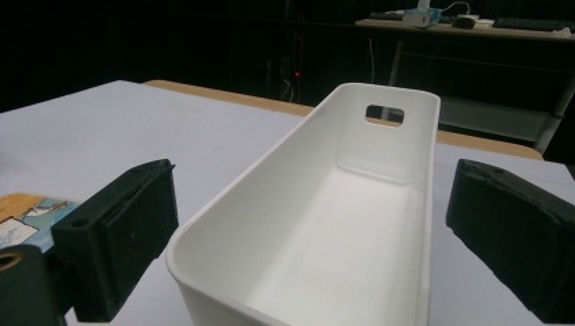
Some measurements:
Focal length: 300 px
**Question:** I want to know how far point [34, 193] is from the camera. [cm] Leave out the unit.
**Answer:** 30

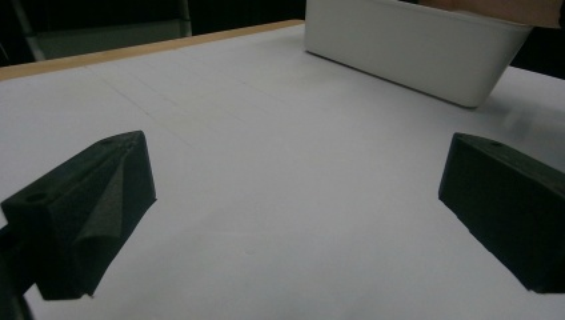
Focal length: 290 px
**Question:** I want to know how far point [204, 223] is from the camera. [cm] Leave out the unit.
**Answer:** 18

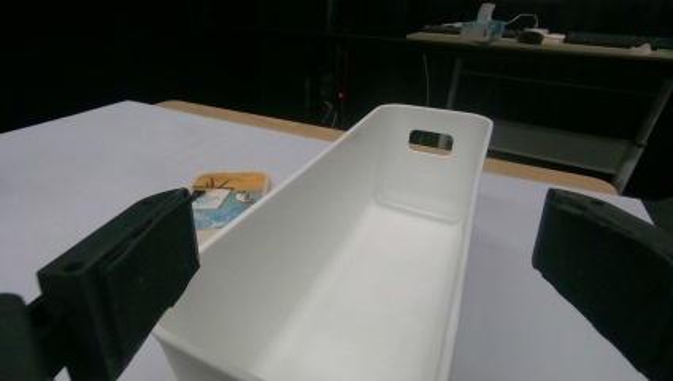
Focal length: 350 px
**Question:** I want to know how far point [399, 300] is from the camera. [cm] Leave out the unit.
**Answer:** 24

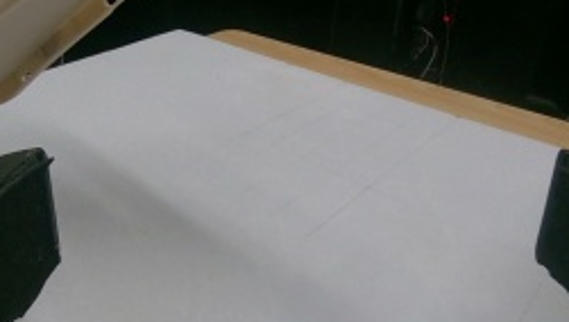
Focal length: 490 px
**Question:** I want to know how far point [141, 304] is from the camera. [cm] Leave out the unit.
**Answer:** 26

